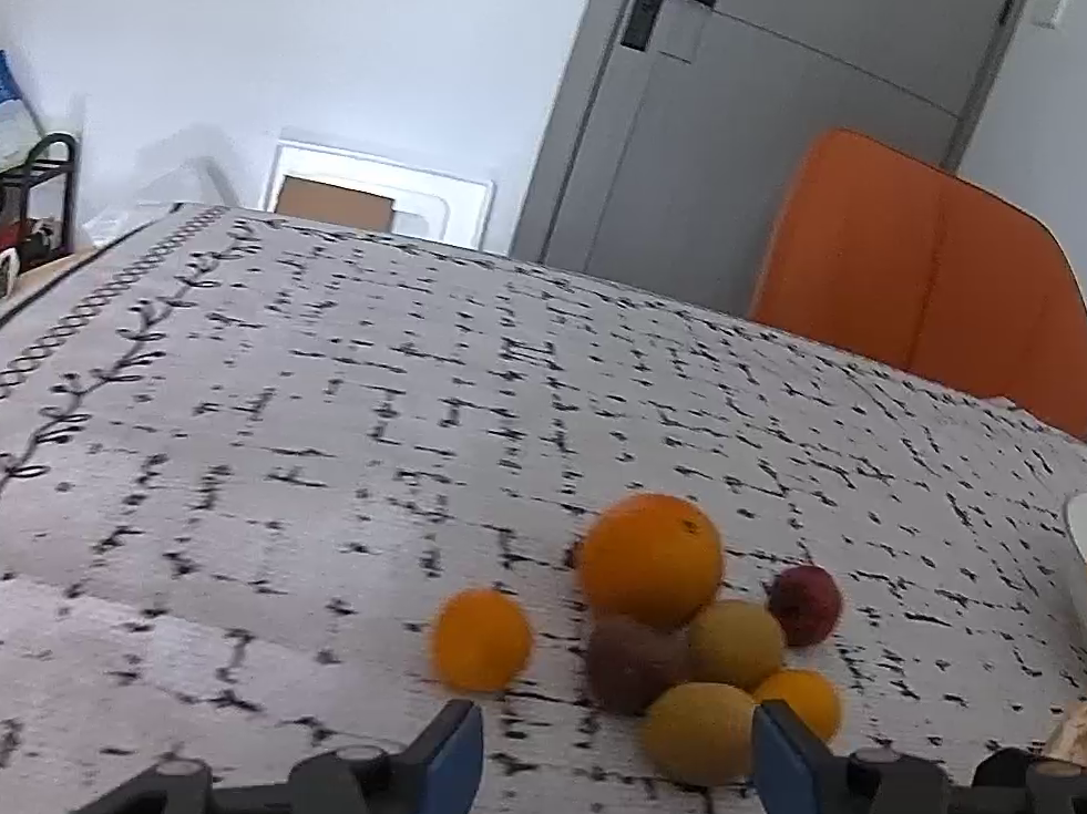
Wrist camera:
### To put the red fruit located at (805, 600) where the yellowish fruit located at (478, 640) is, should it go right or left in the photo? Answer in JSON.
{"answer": "left"}

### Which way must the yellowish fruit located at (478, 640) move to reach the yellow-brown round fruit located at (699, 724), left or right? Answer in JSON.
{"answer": "right"}

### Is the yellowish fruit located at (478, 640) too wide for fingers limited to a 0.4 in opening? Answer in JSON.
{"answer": true}

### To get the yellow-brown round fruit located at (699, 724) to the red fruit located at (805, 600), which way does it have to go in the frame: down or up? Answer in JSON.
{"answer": "up"}

